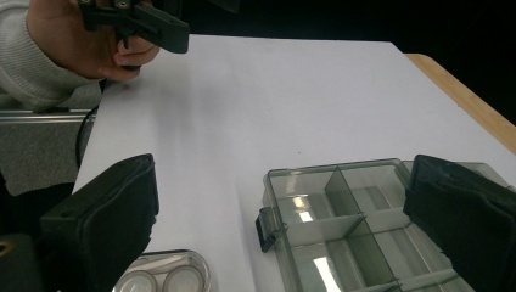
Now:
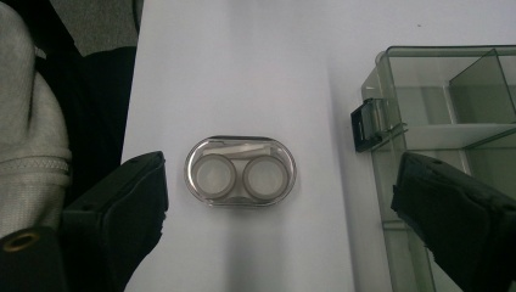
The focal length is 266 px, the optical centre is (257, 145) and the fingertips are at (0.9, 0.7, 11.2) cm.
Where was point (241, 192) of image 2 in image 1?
out of view
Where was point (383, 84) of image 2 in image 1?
[271, 196]
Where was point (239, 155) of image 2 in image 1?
[160, 269]
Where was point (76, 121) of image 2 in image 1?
out of view
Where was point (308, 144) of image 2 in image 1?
[223, 250]
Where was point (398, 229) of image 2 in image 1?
out of view
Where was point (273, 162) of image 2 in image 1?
[190, 271]
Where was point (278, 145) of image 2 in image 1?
[194, 255]
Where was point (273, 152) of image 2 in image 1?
[190, 262]
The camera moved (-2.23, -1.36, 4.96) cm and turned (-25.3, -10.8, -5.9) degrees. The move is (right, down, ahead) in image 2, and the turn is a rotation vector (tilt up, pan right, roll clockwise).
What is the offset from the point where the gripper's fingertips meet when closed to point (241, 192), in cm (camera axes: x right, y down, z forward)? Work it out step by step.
Match in image 1: out of view, so can't triangulate
Estimated depth ≈ 15.0 cm
Right of the camera = (x - centre x) * depth / focal length = (241 - 257) * 15.0 / 266 = -0.9 cm
Down from the camera = (y - centre y) * depth / focal length = (192 - 145) * 15.0 / 266 = 2.7 cm
From the fingertips = (right, down, depth) - fingertips = (-0.9, 2.7, 15.0) - (0.9, 0.7, 11.2) = (-1.8, 2.0, 3.8) cm
Would the fingertips close on that exact spot? no
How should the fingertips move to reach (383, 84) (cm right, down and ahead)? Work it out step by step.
Match in image 1: (271, 196)
Lens distortion: small
Without the rotation = (271, 196) rotated by (25.3, 10.8, 5.9) degrees = (324, 80)
Disparity in x = 324 - 383 = -59 px
Pixels from centre = 324 - 257 = 67 px
Depth = (focal length * move right - pixels from centre * move ahead) / disparity = (266 * (-2.23) - 67 * 4.96) / (-59) = (-593.18 - 332.32) / (-59) = -925.5 / (-59) = 15.7 cm
Right of the camera = (x - centre x) * depth / focal length = (383 - 257) * 15.7 / 266 = 7.4 cm
Down from the camera = (y - centre y) * depth / focal length = (84 - 145) * 15.7 / 266 = -3.6 cm
From the fingertips = (right, down, depth) - fingertips = (7.4, -3.6, 15.7) - (0.9, 0.7, 11.2) = (6.5, -4.3, 4.5) cm
Would the fingertips close on that exact spot? no
